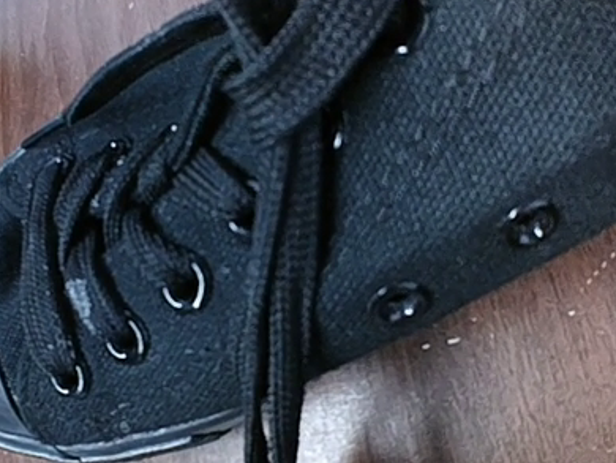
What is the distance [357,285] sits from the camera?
70 millimetres

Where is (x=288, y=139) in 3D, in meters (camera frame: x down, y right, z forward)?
(-0.011, -0.002, 0.066)

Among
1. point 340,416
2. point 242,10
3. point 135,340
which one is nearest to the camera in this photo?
point 242,10

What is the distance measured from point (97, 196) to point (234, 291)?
0.038 m

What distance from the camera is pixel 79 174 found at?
3.96 inches

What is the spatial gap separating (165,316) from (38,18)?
0.592ft

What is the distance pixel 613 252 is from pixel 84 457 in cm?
11.7

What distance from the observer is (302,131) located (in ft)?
0.215

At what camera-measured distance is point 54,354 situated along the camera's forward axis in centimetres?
8.9

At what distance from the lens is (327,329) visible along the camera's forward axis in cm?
7.6

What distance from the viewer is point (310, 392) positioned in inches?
4.62

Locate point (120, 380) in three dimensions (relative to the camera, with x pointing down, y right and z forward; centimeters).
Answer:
(2.6, -3.3, 8.8)

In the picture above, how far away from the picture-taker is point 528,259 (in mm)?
69

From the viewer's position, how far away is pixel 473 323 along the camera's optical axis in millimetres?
106

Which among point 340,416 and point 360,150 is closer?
point 360,150

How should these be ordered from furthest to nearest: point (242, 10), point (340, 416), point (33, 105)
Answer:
point (33, 105), point (340, 416), point (242, 10)

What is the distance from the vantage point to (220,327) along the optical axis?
80 millimetres

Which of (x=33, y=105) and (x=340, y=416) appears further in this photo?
(x=33, y=105)

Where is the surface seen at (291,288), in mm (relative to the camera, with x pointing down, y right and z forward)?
(8, -2, 72)

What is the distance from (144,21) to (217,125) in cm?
11.0

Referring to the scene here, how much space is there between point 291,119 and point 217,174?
0.063 feet
